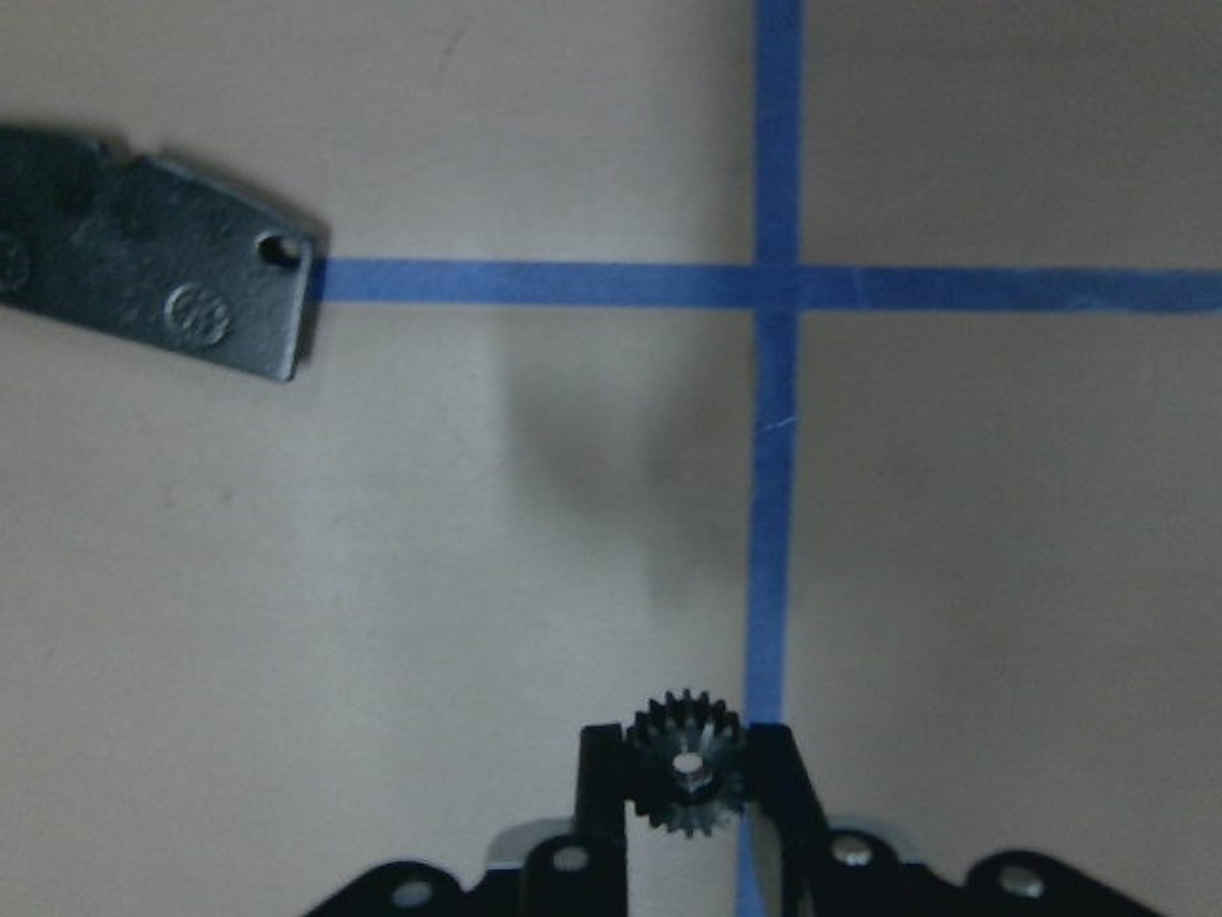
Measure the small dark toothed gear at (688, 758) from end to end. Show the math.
Real size ≈ 2.3 cm
Opposite edges: (681, 696), (696, 829)
Size in the image = √((696 - 681)² + (829 - 696)²) = 134 px
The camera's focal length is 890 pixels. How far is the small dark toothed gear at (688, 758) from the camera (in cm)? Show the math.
Depth = focal length × real size / size in the image = 890 × 2.3 / 134 = 15.3 cm
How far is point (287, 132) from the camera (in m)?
0.196
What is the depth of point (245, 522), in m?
0.220
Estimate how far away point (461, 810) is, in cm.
24.1
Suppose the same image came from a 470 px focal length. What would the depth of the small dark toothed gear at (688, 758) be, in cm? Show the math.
Depth = focal length × real size / size in the image = 470 × 2.3 / 134 = 8.1 cm
